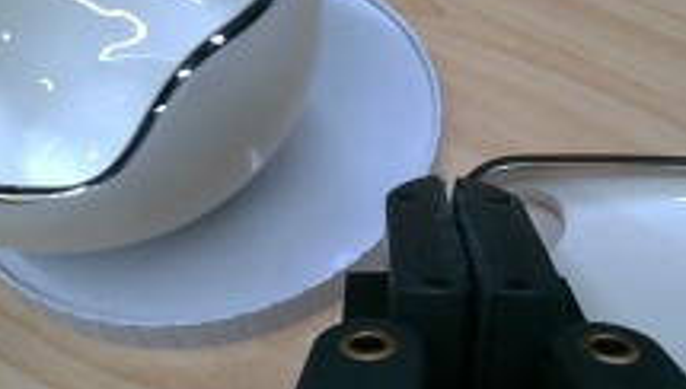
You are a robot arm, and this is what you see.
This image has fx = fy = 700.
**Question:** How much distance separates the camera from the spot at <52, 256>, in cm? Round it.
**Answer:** 22

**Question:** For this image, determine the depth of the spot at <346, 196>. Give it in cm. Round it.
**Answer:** 22

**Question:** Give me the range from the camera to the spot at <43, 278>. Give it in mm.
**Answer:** 212

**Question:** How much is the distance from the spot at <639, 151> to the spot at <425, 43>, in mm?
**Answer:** 95

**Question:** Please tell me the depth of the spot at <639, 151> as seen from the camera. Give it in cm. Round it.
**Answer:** 25

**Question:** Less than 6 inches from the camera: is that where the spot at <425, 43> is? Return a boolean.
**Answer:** False

